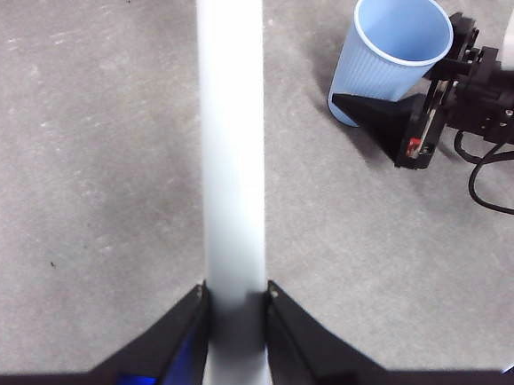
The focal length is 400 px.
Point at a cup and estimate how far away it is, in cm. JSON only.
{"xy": [396, 37], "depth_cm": 37.0}
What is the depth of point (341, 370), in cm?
7.8
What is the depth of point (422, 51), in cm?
35.1
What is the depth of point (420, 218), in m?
0.381
